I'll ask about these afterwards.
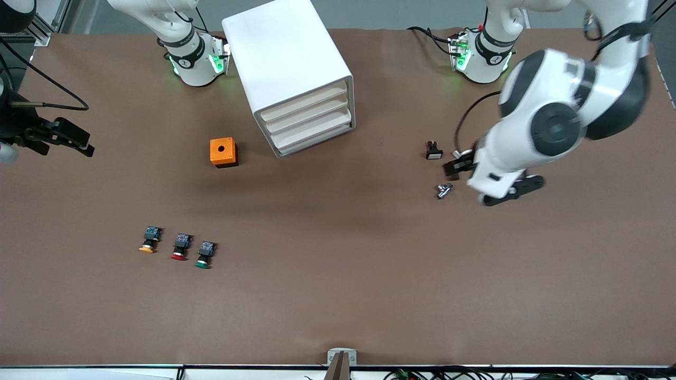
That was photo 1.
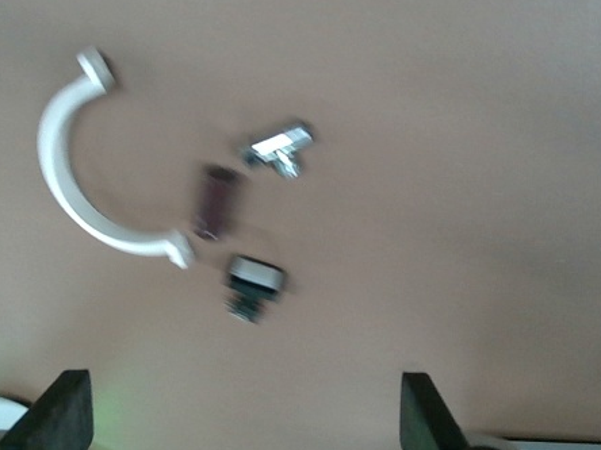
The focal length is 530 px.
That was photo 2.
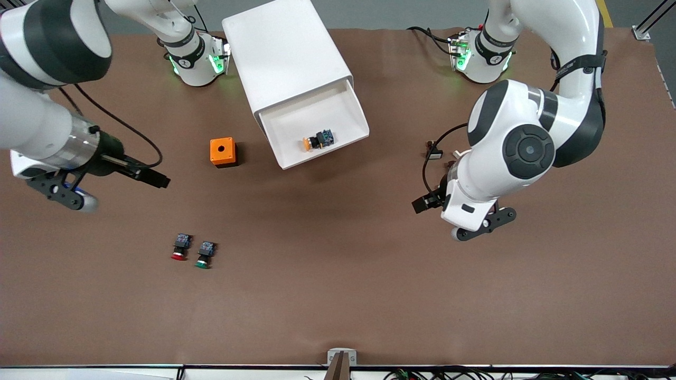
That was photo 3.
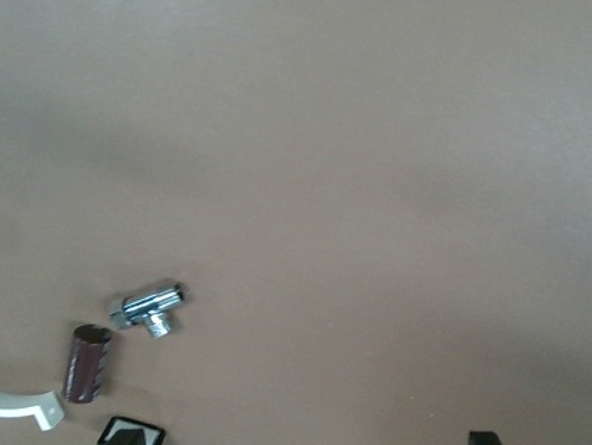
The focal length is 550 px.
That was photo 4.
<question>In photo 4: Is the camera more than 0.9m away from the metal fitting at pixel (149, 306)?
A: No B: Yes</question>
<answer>A</answer>
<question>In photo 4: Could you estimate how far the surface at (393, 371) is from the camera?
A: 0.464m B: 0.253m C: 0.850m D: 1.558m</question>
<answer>A</answer>
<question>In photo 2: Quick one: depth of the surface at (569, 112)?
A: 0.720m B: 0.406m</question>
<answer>B</answer>
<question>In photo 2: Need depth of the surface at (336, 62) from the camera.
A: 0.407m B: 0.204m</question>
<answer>A</answer>
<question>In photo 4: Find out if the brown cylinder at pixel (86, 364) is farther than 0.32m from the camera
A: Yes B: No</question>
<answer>A</answer>
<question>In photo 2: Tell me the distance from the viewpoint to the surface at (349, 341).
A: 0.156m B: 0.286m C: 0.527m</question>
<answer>C</answer>
